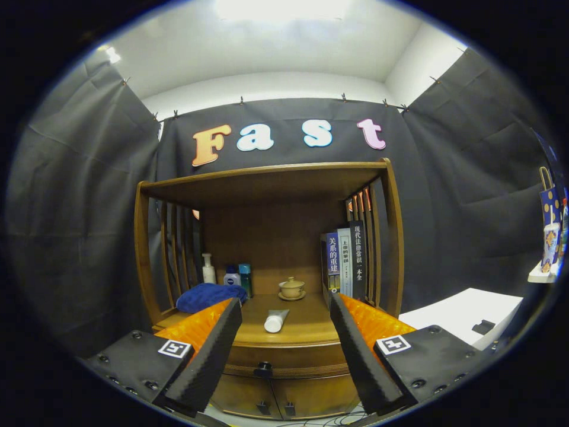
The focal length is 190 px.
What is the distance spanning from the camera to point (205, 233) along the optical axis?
735 mm

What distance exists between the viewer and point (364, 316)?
10.2 cm

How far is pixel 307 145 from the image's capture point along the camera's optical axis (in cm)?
129.0

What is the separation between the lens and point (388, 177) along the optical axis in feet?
1.206

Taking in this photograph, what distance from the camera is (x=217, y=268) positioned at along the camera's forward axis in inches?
27.80

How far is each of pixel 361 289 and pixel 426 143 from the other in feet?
5.204

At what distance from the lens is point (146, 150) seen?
1.071 meters

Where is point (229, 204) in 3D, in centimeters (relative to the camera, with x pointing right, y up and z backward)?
(-19.3, 3.8, -66.7)

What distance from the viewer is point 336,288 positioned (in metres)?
0.472

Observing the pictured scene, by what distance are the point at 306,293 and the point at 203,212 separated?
0.550 m

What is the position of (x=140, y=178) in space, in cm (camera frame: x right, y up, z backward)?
(-93.3, 27.5, -99.1)

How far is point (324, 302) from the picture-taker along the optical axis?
56.0 cm

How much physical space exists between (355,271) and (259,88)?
1.893 meters

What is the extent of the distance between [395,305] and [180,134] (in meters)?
1.722

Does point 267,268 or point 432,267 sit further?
point 432,267

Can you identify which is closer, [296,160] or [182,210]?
[182,210]

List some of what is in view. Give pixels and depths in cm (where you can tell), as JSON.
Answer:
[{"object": "blue cloth", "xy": [211, 296], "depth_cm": 49.7}, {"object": "white tube", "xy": [275, 321], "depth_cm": 37.7}, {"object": "saucer", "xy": [291, 298], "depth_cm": 58.6}, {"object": "countertop", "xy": [310, 326], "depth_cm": 39.7}, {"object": "dark knob", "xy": [263, 369]}, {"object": "white table", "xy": [464, 317]}]

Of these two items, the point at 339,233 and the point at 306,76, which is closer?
the point at 339,233
